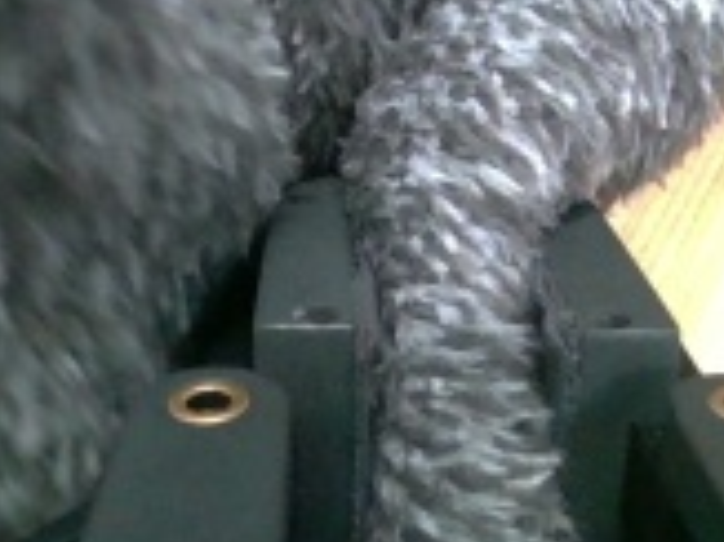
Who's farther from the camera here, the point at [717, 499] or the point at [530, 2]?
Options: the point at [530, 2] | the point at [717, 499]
the point at [530, 2]
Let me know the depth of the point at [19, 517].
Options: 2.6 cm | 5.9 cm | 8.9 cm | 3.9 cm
8.9 cm
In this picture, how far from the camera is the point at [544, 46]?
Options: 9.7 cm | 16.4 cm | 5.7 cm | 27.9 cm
9.7 cm
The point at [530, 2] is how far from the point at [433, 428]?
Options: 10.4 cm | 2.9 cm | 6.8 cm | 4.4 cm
4.4 cm
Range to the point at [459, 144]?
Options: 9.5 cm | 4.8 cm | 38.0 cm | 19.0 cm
9.5 cm
